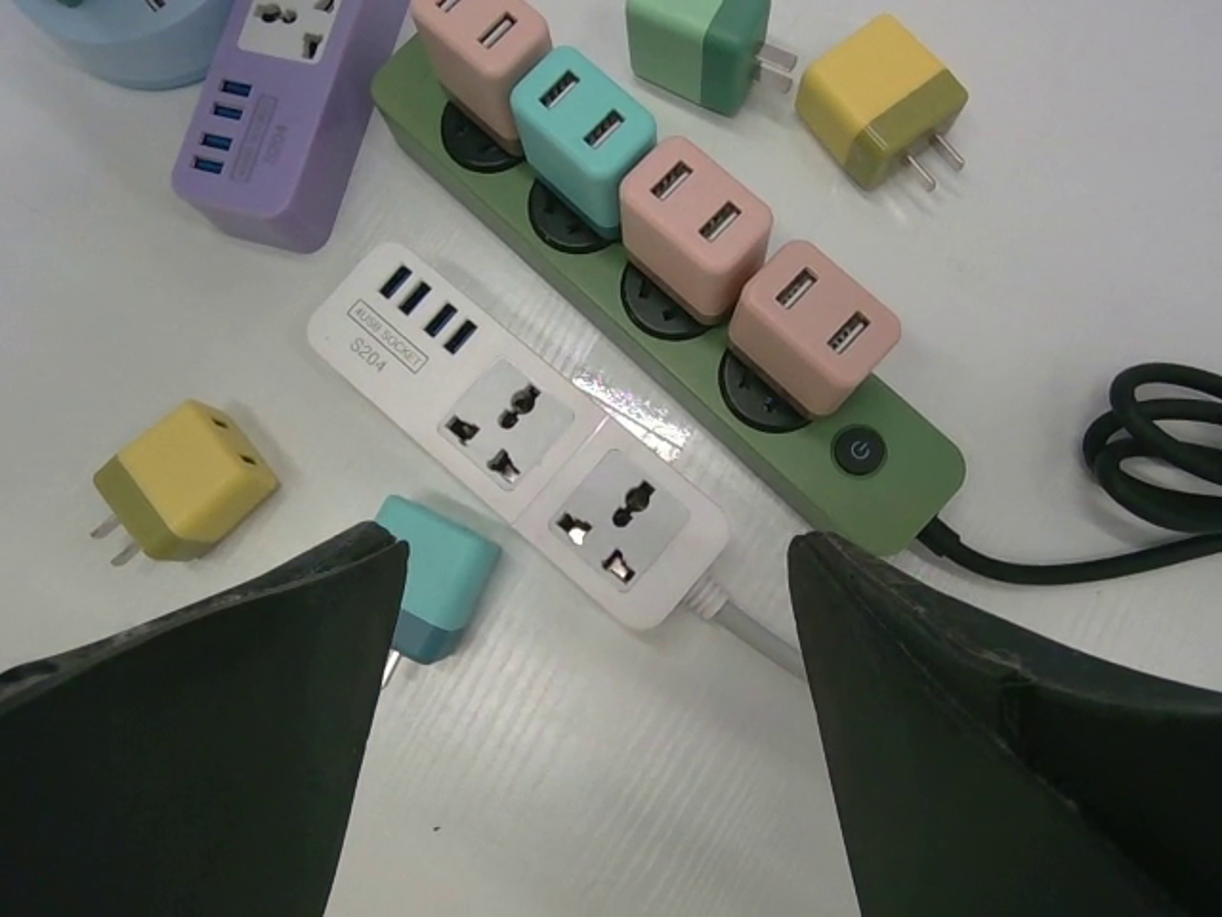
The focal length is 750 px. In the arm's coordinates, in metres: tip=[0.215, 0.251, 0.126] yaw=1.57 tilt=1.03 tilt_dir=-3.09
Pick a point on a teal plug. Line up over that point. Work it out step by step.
Teal plug: at (701, 48)
Going straight down, the gripper lands at: (622, 555)
Gap right in the image ≈ 0.027 m
Gap up in the image ≈ 0.170 m
Image right, in the arm's axes = (cos(yaw), sin(yaw)) = (cos(1.57), sin(1.57)) = (0.001, 1.000)
Image up, in the arm's axes = (-sin(yaw), cos(yaw)) = (-1.000, 0.001)
Move = gap right · image right + gap up · image up = 0.027 · (0.001, 1.000) + 0.170 · (-1.000, 0.001) = (-0.170, 0.027) m
Goal = tip + move = (0.215, 0.251) + (-0.170, 0.027) = (0.045, 0.278) m
Length of the move = √((-0.170)² + 0.027²) = 0.172 m
Lined up already (within 0.02 m)? 0.172 ≥ 0.02, so no
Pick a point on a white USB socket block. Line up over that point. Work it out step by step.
White USB socket block: at (510, 428)
Going straight down, the gripper lands at: (622, 555)
Gap right in the image ≈ -0.037 m
Gap up in the image ≈ 0.040 m
Image right, in the arm's axes = (cos(yaw), sin(yaw)) = (cos(1.57), sin(1.57)) = (0.001, 1.000)
Image up, in the arm's axes = (-sin(yaw), cos(yaw)) = (-1.000, 0.001)
Move = gap right · image right + gap up · image up = -0.037 · (0.001, 1.000) + 0.040 · (-1.000, 0.001) = (-0.040, -0.037) m
Goal = tip + move = (0.215, 0.251) + (-0.040, -0.037) = (0.175, 0.214) m
Length of the move = √((-0.040)² + (-0.037)²) = 0.054 m
Lined up already (within 0.02 m)? 0.054 ≥ 0.02, so no
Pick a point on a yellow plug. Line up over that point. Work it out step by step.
Yellow plug: at (188, 478)
Going straight down, the gripper lands at: (622, 555)
Gap right in the image ≈ -0.150 m
Gap up in the image ≈ 0.025 m
Image right, in the arm's axes = (cos(yaw), sin(yaw)) = (cos(1.57), sin(1.57)) = (0.001, 1.000)
Image up, in the arm's axes = (-sin(yaw), cos(yaw)) = (-1.000, 0.001)
Move = gap right · image right + gap up · image up = -0.150 · (0.001, 1.000) + 0.025 · (-1.000, 0.001) = (-0.025, -0.150) m
Goal = tip + move = (0.215, 0.251) + (-0.025, -0.150) = (0.190, 0.101) m
Length of the move = √((-0.025)² + (-0.150)²) = 0.152 m
Lined up already (within 0.02 m)? 0.152 ≥ 0.02, so no
